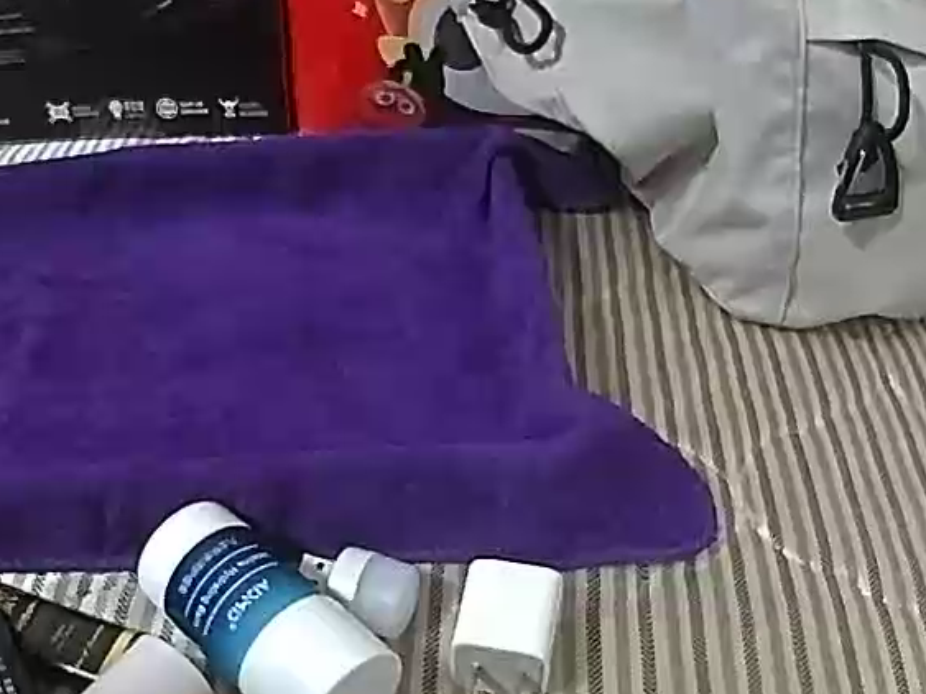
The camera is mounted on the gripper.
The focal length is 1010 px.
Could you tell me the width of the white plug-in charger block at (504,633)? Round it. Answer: 0.03 m
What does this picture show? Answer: A purple cloth lies on a striped fabric surface, with a pale bag and black and red items behind it and several small items, mostly white, in front.
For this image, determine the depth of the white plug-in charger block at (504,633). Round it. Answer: 0.27 m
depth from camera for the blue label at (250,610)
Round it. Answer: 0.26 m
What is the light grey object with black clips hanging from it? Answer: It is a bag.
